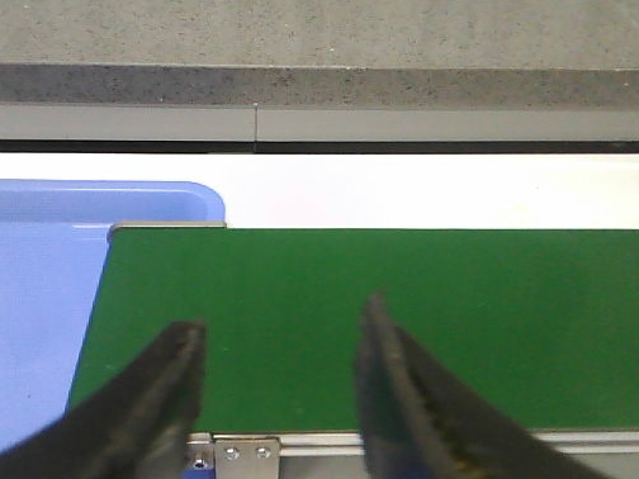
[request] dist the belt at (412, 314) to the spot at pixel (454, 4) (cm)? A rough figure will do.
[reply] 40 cm.
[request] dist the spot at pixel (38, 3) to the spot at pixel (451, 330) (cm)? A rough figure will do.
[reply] 51 cm.
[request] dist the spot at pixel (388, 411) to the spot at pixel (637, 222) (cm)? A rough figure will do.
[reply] 53 cm.
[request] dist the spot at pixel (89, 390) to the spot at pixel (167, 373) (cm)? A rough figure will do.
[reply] 26 cm.
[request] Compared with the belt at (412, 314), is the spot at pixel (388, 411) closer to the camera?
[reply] Yep.
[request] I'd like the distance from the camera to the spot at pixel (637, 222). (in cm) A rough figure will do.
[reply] 55 cm.
